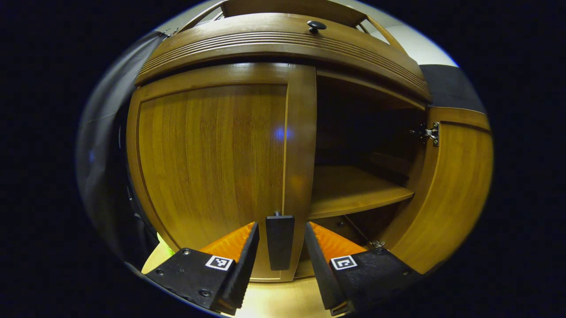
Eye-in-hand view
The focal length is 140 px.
**Question:** Guess how far point [165, 196] is from the lens. Roughly is fine. Answer in a sentence.
**Answer:** Point [165, 196] sits 15 cm from the camera.

**Question:** Find the distance between point [209, 238] and point [191, 221]. Roughly is fine. Answer in a sentence.
**Answer:** The actual distance between point [209, 238] and point [191, 221] is close to 5 cm.

**Question:** Guess how far point [239, 221] is from the lens. Roughly is fine. Answer in a sentence.
**Answer:** From the viewpoint of this photo, point [239, 221] is 17 cm away.

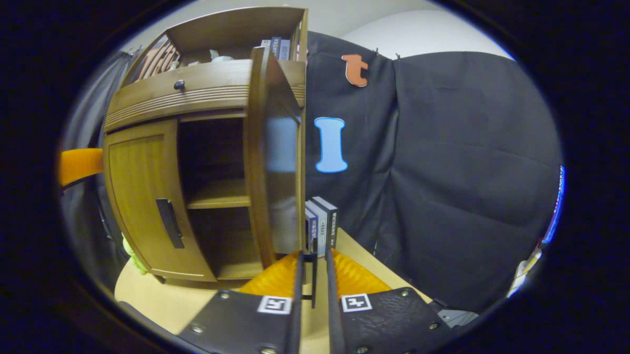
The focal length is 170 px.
**Question:** Guess how far point [411, 167] is from the lens. Roughly is fine. Answer in a sentence.
**Answer:** Point [411, 167] sits 80 cm from the camera.

**Question:** Find the distance between point [387, 161] and point [226, 179]. Roughly is fine. Answer in a sentence.
**Answer:** The actual distance between point [387, 161] and point [226, 179] is close to 82 cm.

**Question:** Guess how far point [308, 187] is from the lens. Roughly is fine. Answer in a sentence.
**Answer:** From the viewpoint of this photo, point [308, 187] is 78 cm away.

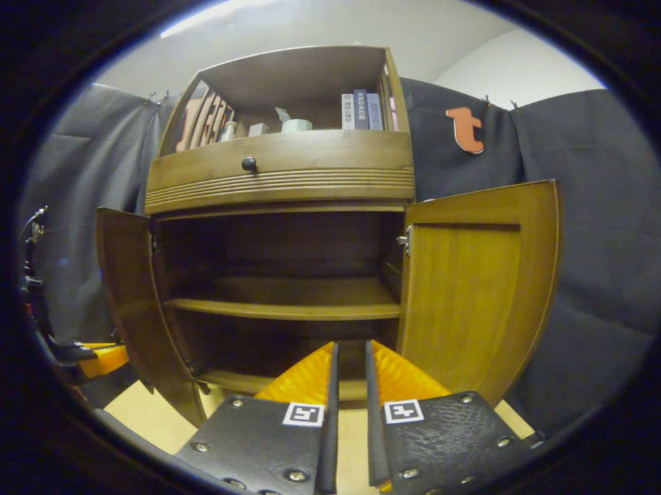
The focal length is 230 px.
**Question:** Guess how far point [264, 113] is from the lens. Roughly is fine. Answer in a sentence.
**Answer:** Point [264, 113] sits 68 cm from the camera.

**Question:** Find the distance between point [224, 166] and point [264, 113]. Roughly is fine. Answer in a sentence.
**Answer:** The actual distance between point [224, 166] and point [264, 113] is close to 57 cm.

**Question:** Guess how far point [402, 113] is from the lens. Roughly is fine. Answer in a sentence.
**Answer:** From the viewpoint of this photo, point [402, 113] is 33 cm away.

